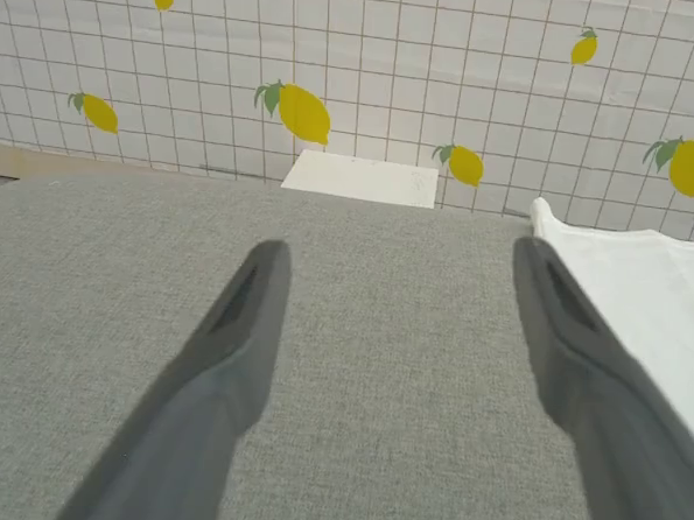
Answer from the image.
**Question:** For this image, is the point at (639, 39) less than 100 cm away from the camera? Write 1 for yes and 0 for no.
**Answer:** 1

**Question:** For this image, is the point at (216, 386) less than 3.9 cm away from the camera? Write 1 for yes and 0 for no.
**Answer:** 0

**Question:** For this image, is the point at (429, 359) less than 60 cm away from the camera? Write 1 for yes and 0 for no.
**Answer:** 1

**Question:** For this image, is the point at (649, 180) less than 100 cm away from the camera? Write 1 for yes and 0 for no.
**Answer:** 1

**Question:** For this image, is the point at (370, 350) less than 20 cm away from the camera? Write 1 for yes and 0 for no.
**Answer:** 0

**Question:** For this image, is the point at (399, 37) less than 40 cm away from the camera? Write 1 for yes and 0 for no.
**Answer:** 0

